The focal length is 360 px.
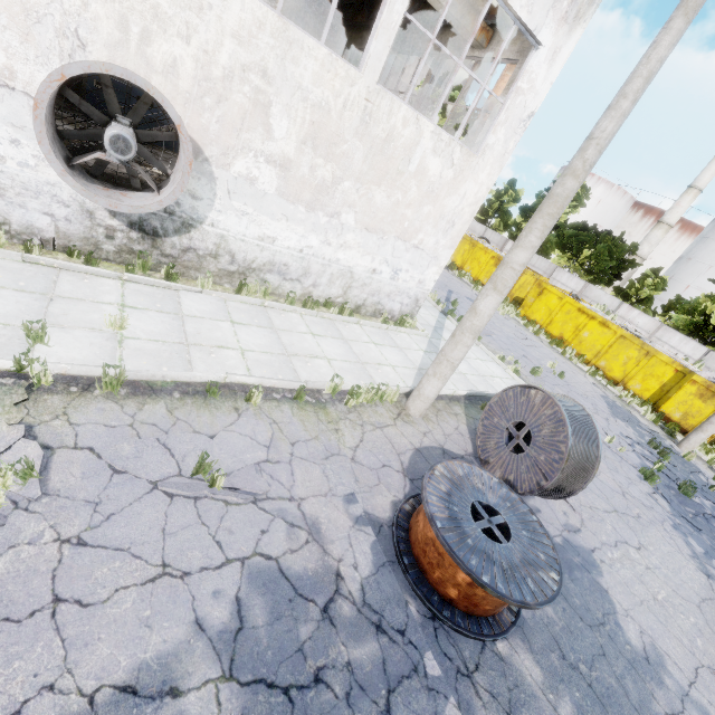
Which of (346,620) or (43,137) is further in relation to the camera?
(43,137)

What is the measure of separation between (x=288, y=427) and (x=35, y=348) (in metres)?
3.70

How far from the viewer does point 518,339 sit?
18422 mm

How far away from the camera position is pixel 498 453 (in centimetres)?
716

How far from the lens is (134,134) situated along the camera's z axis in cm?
651

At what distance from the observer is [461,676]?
3.93 metres

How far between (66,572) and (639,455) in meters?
15.3

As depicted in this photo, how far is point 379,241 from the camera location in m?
10.1

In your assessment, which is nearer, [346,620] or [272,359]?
[346,620]

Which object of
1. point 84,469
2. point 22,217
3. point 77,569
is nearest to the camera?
point 77,569

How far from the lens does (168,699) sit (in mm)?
2832

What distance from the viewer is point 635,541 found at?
7695 millimetres

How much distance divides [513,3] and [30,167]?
1025 centimetres

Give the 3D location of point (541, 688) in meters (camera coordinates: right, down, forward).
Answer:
(2.16, 3.90, 4.21)

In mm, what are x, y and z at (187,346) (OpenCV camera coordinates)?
(-3073, -191, 6449)

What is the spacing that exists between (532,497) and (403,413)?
3.09m

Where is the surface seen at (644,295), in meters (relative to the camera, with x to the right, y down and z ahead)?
(26.68, -5.77, 33.28)

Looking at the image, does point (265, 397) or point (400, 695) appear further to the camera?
point (265, 397)

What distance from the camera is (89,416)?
452 centimetres

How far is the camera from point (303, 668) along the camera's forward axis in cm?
337

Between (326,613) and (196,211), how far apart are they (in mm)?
7712

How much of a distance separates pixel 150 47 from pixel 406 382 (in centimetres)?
805

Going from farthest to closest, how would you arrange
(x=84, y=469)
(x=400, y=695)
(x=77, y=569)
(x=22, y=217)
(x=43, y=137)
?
(x=22, y=217)
(x=43, y=137)
(x=84, y=469)
(x=400, y=695)
(x=77, y=569)
